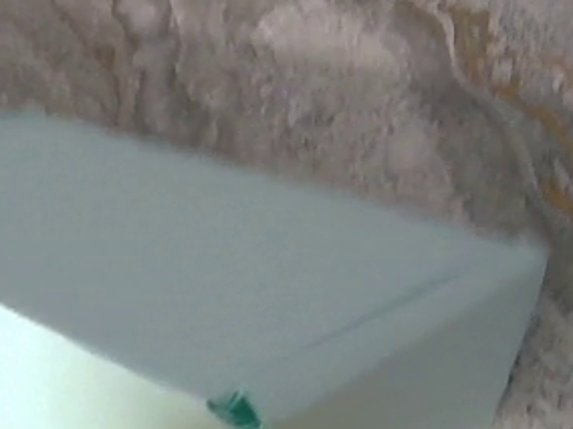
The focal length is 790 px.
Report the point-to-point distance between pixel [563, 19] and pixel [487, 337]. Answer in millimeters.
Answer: 89
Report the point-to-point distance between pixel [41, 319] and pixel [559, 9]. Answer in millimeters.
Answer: 152
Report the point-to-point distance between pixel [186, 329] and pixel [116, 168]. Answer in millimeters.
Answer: 94
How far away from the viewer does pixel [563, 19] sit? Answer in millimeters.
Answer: 196
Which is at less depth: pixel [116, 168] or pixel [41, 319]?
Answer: pixel [41, 319]
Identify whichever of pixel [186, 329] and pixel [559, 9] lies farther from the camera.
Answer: pixel [559, 9]
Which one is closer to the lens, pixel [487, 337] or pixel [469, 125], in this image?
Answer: pixel [487, 337]
